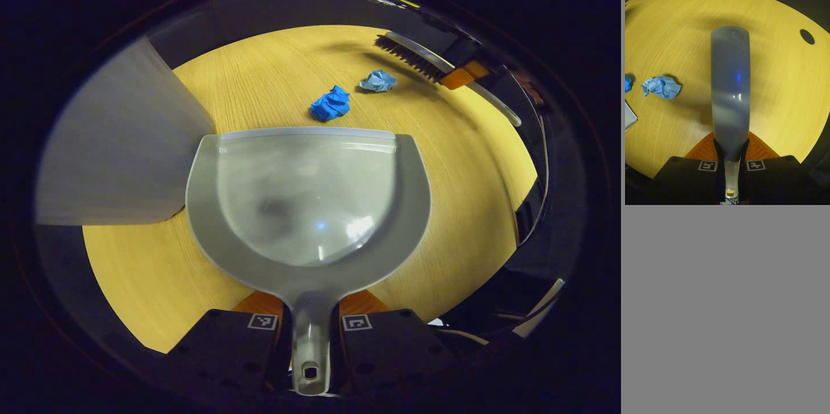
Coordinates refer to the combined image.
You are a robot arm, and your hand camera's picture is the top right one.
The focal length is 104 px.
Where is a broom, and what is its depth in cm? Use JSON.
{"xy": [729, 83], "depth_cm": 8.8}
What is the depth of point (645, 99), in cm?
15.1
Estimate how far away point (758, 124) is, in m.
0.180
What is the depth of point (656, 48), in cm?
15.3
